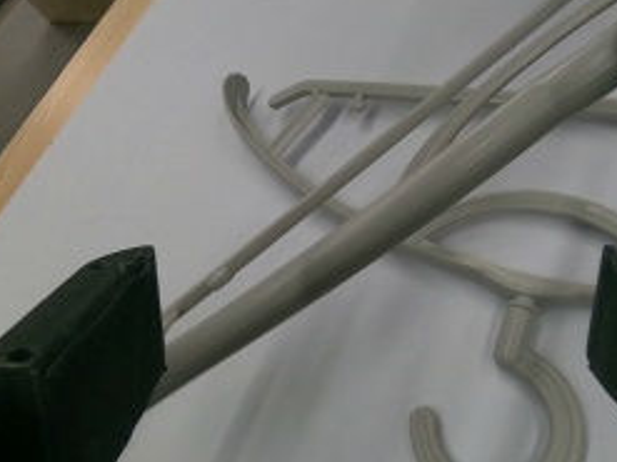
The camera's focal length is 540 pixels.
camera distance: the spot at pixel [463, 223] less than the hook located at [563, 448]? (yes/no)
no
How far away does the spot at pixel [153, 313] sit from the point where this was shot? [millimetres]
It's 93 millimetres away.
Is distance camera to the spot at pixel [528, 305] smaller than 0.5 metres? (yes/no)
yes
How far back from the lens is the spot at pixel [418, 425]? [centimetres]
Looks like 21.4 centimetres.
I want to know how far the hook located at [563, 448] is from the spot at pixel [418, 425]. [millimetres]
Estimated: 53 millimetres.
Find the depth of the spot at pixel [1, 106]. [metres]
Around 1.770 metres.
